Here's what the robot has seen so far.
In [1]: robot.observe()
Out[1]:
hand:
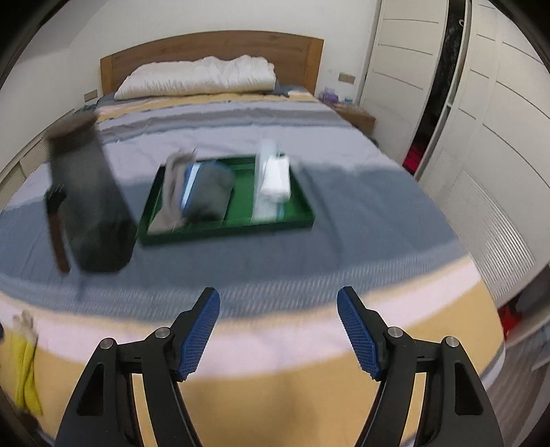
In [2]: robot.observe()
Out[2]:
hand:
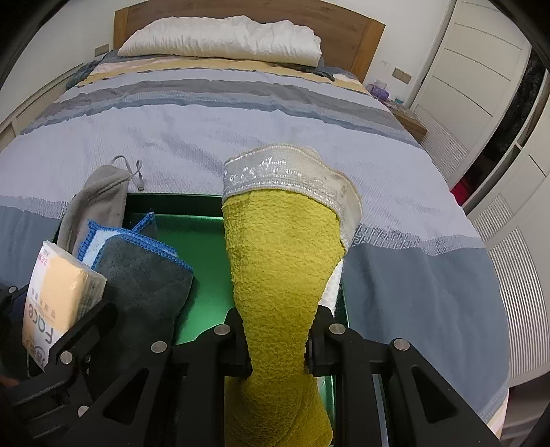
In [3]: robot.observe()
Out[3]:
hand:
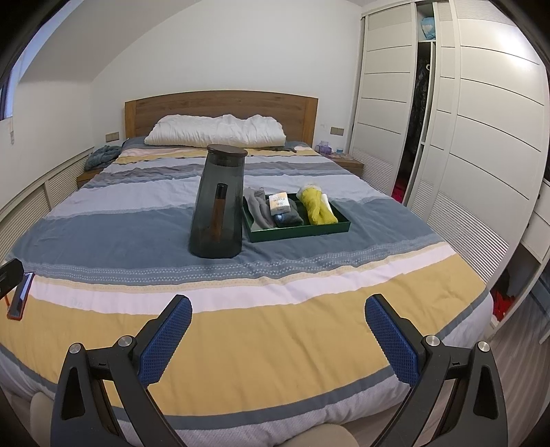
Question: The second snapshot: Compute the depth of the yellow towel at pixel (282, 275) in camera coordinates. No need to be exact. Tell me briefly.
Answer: The yellow towel at pixel (282, 275) sits about 0.07 m away.

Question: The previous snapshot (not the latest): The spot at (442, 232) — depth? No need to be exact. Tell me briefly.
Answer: Somewhere near 0.27 m.

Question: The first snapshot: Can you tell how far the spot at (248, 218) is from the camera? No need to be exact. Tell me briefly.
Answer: 0.38 m, roughly.

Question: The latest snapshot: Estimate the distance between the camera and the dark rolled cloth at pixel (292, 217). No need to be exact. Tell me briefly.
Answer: Maybe 0.60 m.

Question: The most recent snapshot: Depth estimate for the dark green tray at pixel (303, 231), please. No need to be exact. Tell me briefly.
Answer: 0.57 m.

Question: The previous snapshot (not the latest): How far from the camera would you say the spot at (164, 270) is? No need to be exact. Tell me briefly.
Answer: I'd say 0.14 m.

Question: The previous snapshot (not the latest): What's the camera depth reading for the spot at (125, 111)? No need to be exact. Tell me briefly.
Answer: Somewhere near 0.32 m.

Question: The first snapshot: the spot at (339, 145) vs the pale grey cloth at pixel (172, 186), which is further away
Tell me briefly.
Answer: The spot at (339, 145) is the farther one.

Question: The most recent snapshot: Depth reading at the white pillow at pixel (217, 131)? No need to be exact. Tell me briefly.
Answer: The depth is 1.40 m.

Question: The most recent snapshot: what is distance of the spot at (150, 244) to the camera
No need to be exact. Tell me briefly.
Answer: Close to 0.47 m.

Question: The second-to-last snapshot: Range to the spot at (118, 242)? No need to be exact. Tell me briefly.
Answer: That's 0.12 m.

